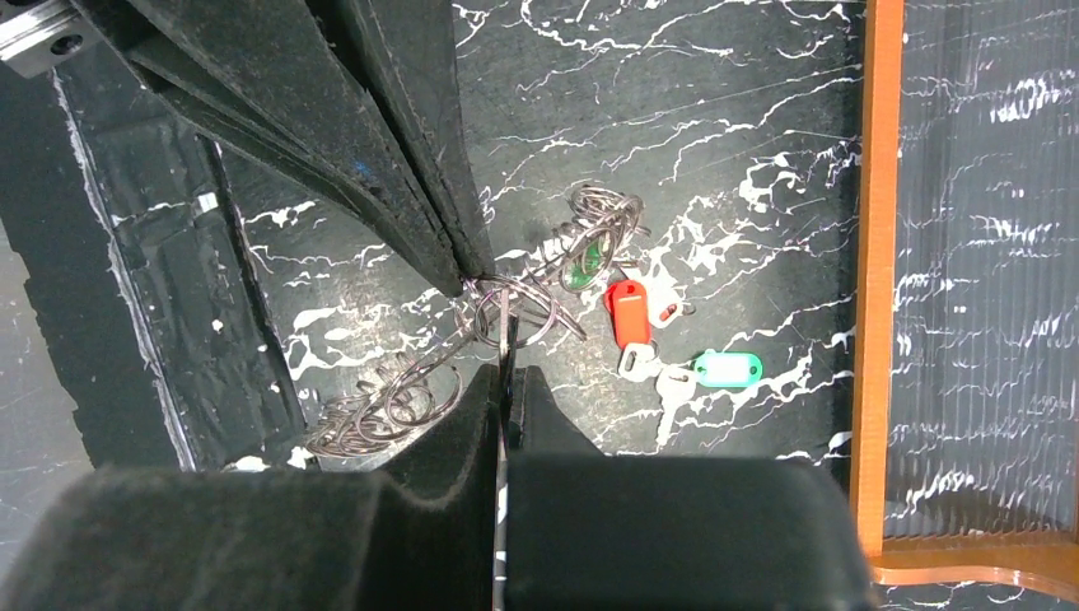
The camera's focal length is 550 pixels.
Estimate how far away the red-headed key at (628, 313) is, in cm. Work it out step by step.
Actual size ≈ 4.0 cm
Opposite edges: (622, 281), (634, 342)
Size in pixels = √((634 − 622)² + (342 − 281)²) = 62 px
Distance = focal length × actual size ÷ size in pixels = 550 × 4.0 ÷ 62 = 35.5 cm
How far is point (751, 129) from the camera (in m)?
0.359
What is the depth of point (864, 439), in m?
0.357
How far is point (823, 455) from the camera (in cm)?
37.9
